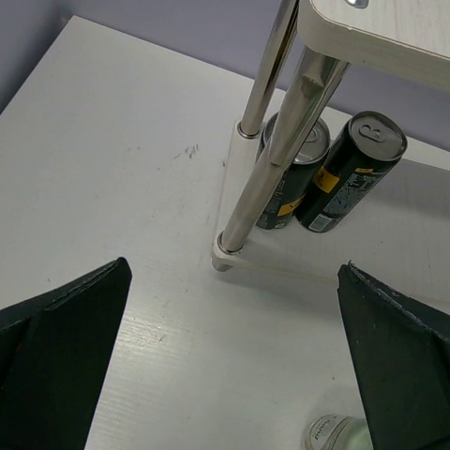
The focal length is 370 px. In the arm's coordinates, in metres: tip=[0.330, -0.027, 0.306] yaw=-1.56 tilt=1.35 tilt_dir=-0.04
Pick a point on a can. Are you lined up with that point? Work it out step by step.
Can: at (370, 145)
Where the gripper would land if lowered vertically: (176, 357)
Error right in the image ≈ 0.130 m
Error up in the image ≈ 0.151 m
Image right, in the arm's axes = (cos(yaw), sin(yaw)) = (cos(-1.56), sin(-1.56)) = (0.011, -1.000)
Image up, in the arm's axes = (-sin(yaw), cos(yaw)) = (1.000, 0.011)
Move = error right × image right + error up × image up = 0.130 × (0.011, -1.000) + 0.151 × (1.000, 0.011) = (0.152, -0.128) m
Goal = tip + move = (0.330, -0.027) + (0.152, -0.128) = (0.482, -0.155) m
Length of the move = √(0.152² + (-0.128)²) = 0.199 m
Lined up (within 0.02 m)? 0.199 ≥ 0.02, so no
